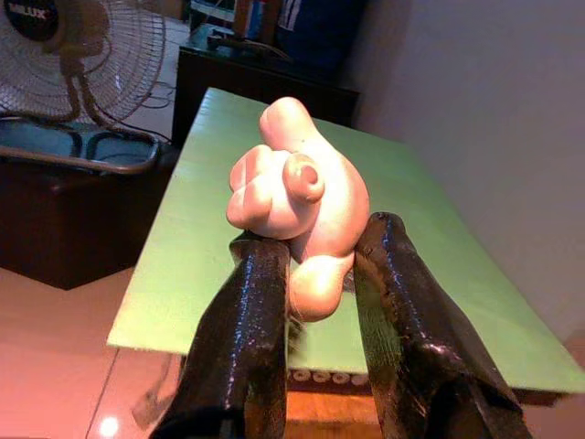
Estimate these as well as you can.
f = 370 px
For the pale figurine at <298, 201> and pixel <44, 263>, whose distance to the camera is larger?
pixel <44, 263>
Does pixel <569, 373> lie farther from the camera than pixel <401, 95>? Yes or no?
No
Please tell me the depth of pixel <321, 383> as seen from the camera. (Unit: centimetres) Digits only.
28
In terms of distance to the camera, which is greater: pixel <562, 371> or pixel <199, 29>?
pixel <199, 29>
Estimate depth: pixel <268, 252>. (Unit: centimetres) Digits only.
8
